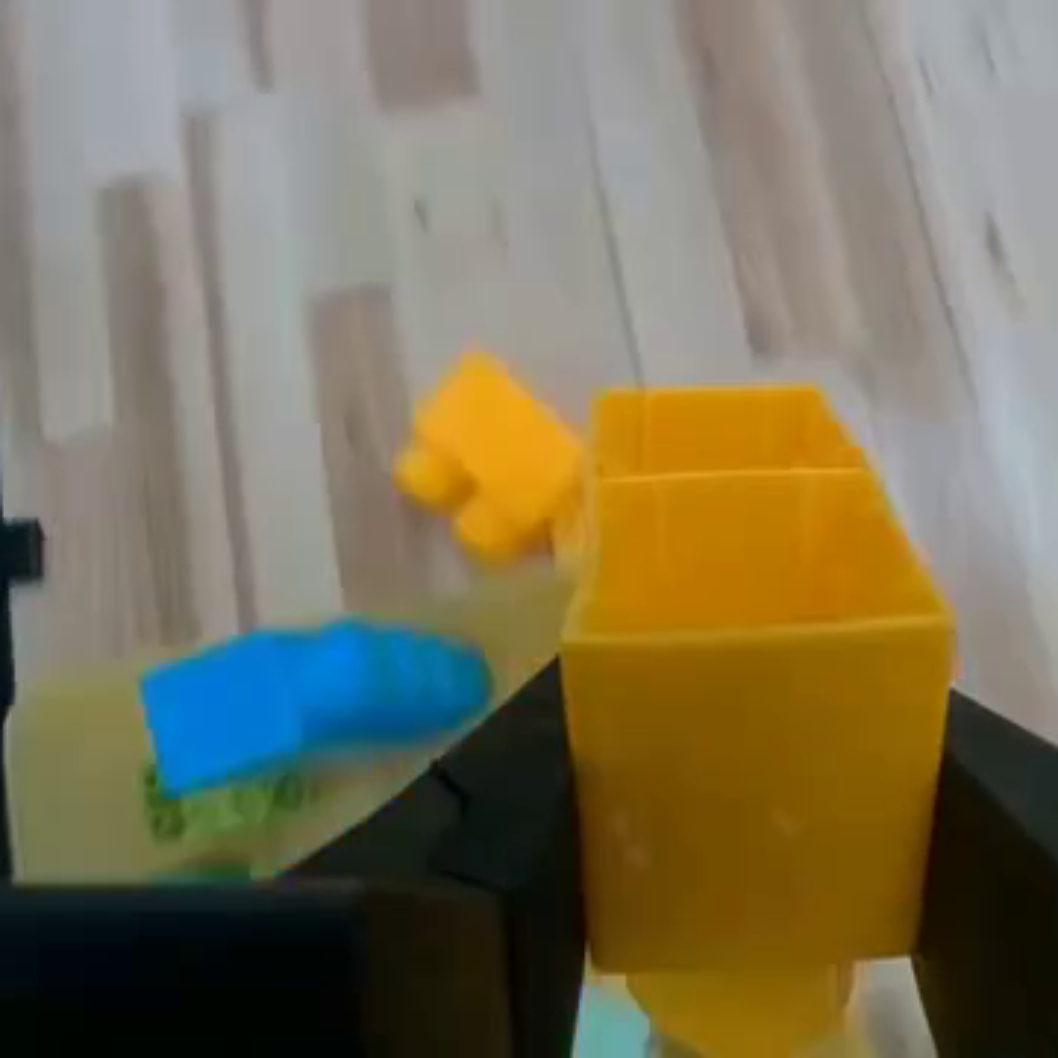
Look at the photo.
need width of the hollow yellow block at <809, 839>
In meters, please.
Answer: Close to 0.031 meters.
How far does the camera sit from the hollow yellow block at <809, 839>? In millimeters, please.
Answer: Around 83 millimeters.
